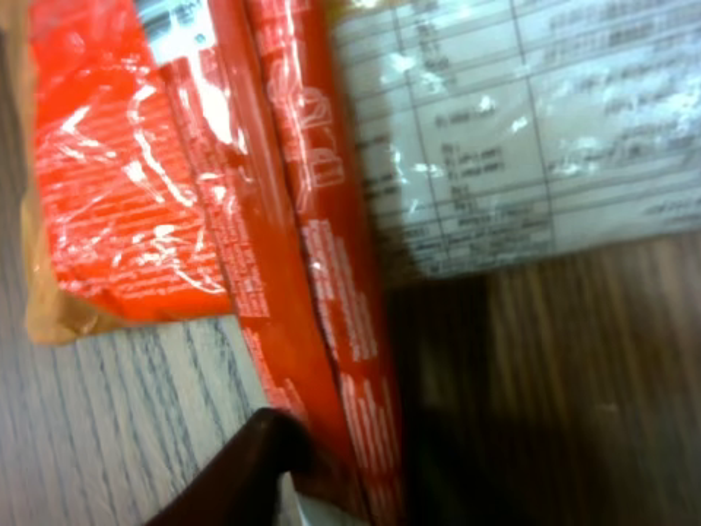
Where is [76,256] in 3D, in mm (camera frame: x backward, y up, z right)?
(-90, 1, -52)

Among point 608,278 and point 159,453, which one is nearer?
point 608,278

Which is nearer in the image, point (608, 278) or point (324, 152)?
point (324, 152)

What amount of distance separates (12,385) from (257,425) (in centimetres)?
9.6

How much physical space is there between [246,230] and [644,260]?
0.074 meters

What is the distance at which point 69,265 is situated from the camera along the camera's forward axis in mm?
91

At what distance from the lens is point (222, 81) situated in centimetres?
6.8

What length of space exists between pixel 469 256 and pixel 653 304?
0.040 meters

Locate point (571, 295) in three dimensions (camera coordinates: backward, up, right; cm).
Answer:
(-9.3, -0.6, 4.4)

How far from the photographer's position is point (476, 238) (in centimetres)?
7.6

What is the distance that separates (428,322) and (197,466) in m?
0.067

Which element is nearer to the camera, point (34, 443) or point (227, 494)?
point (227, 494)

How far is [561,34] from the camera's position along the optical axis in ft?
0.218

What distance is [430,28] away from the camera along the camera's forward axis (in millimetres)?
71

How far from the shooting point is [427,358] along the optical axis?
100 mm

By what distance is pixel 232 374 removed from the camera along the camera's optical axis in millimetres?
114

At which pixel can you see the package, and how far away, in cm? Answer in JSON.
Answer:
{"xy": [180, 190], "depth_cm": 8.5}

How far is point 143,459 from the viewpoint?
0.120 m
